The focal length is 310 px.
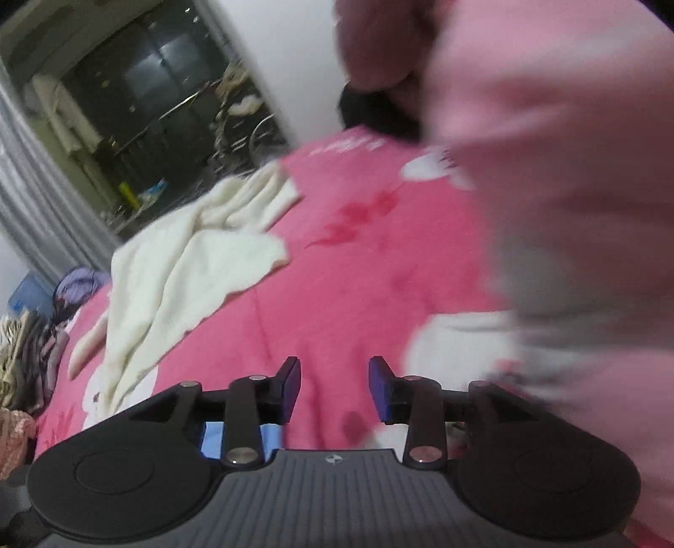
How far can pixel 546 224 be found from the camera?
0.067 metres

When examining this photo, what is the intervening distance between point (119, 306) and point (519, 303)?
1.709 feet

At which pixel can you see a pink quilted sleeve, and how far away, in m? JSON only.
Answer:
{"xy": [569, 169], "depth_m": 0.050}

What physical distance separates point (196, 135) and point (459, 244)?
304.2 centimetres

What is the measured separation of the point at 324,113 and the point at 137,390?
61.07 inches

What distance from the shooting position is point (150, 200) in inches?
70.81

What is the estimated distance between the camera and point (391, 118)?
53.3cm

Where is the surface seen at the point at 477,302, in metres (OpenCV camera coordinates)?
(0.106, 0.012, 0.216)

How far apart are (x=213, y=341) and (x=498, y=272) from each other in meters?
0.288

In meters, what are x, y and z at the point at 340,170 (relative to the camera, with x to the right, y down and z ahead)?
(0.010, -0.202, 0.523)

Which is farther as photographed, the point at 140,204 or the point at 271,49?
the point at 140,204

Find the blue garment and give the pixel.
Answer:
[215, 436]

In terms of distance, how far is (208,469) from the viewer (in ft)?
0.160

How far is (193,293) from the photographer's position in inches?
15.40

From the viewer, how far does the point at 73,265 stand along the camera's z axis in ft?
4.053

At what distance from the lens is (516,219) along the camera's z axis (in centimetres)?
7.8

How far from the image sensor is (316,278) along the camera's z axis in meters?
0.318

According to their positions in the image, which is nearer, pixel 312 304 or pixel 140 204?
pixel 312 304

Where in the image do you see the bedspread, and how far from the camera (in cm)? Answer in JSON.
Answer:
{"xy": [358, 270], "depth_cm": 30.1}

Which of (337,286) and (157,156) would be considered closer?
(337,286)
